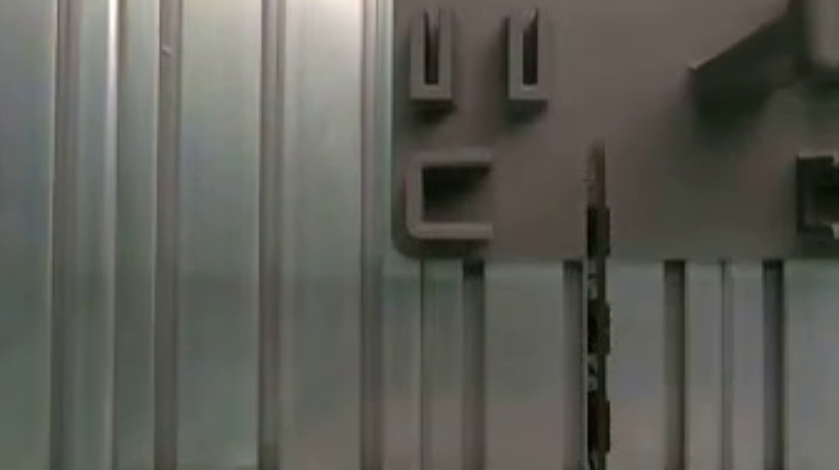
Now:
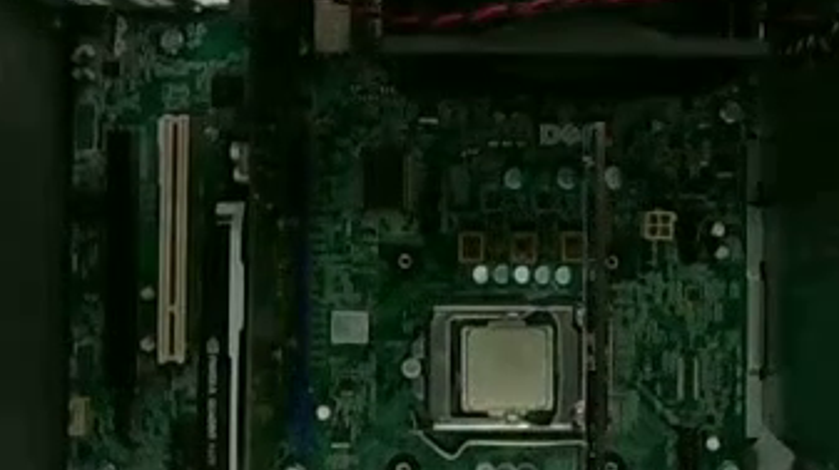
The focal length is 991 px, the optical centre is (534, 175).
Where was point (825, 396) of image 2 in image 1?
out of view
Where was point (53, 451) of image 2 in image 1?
out of view
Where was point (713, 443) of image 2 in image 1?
out of view
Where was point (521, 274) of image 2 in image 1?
out of view
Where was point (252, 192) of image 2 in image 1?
out of view
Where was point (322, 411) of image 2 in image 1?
out of view
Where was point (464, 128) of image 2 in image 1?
out of view
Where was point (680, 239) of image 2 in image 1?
out of view
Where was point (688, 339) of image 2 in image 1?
out of view
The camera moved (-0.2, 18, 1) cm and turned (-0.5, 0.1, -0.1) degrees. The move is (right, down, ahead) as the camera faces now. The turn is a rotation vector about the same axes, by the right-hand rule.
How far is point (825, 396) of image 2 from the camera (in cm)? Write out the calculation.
Same point in image 1: out of view, so can't triangulate
Depth ~ 30.4 cm
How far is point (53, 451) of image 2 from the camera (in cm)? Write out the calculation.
Same point in image 1: out of view, so can't triangulate
Depth ~ 34.0 cm
